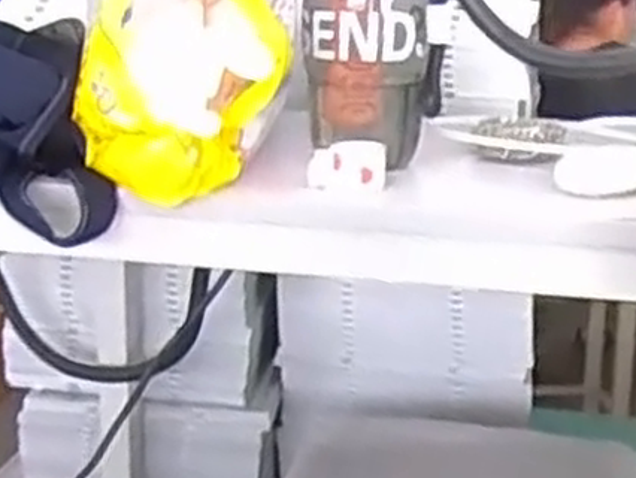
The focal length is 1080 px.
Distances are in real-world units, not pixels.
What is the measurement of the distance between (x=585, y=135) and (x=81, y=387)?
57.3 cm

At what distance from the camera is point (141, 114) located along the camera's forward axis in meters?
0.607

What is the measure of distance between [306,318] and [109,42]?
1.826 feet

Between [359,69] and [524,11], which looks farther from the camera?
[524,11]

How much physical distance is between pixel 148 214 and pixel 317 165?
10.7 cm

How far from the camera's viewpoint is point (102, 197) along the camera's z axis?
631 millimetres

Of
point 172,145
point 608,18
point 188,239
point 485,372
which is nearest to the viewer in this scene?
point 172,145

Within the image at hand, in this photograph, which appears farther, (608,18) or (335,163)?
(608,18)

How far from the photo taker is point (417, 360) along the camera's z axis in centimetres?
109.7

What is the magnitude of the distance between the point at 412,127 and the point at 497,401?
49.6 centimetres

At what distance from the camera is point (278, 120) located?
741 mm

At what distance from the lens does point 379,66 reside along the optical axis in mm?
681

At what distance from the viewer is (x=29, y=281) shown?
3.394ft

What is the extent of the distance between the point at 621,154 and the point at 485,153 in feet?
0.335

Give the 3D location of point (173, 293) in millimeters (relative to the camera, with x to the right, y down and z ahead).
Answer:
(-137, 52, 1027)

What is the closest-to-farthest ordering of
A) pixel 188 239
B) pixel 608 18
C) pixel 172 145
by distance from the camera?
pixel 172 145 → pixel 188 239 → pixel 608 18

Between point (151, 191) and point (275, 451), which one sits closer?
point (151, 191)

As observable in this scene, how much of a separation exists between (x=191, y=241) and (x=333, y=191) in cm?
9.5

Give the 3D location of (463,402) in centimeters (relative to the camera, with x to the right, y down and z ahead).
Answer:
(14.5, 16.3, 110.1)

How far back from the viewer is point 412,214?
663mm

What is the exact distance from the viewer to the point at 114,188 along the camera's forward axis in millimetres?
640

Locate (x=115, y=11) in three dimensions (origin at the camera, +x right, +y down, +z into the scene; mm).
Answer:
(-112, -126, 588)

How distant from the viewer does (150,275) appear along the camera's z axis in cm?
101.1
